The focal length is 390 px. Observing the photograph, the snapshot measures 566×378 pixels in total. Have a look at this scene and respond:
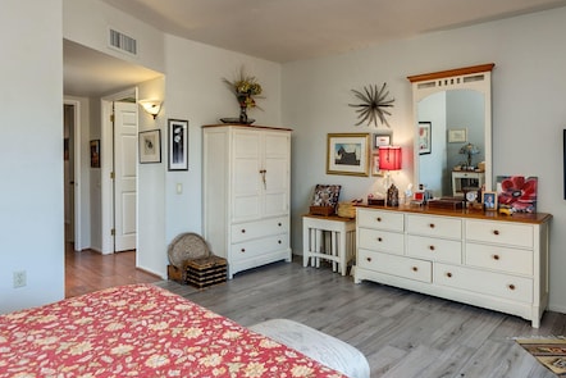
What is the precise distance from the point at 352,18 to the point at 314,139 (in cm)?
176

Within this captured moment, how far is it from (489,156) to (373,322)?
1.85 m

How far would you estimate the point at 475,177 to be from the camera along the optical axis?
363cm

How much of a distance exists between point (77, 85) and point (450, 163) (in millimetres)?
4247

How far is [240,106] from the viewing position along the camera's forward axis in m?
4.70

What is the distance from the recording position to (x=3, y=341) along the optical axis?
55.2 inches

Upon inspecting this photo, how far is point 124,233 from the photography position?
212 inches

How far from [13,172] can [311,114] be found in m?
3.30

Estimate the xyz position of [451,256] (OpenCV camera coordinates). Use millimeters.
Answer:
(1460, 581, 3358)

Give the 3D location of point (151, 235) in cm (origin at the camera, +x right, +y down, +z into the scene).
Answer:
(-146, 50, 434)

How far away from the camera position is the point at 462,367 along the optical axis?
2424 millimetres

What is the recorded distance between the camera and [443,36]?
3765 millimetres

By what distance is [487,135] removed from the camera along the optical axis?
3.51 metres

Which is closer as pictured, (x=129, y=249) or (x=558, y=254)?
(x=558, y=254)

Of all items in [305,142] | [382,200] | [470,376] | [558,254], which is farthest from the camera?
[305,142]

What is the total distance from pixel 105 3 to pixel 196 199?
211 centimetres

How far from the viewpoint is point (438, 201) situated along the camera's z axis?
3.68 m

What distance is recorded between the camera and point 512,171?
11.3 ft

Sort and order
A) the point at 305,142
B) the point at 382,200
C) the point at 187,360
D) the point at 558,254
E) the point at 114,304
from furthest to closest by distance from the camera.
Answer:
the point at 305,142 > the point at 382,200 > the point at 558,254 > the point at 114,304 > the point at 187,360

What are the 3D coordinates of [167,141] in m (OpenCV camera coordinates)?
(-1.20, -0.50, 3.99)

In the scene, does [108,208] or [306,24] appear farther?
[108,208]

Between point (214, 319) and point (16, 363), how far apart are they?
2.18ft

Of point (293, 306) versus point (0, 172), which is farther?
point (293, 306)
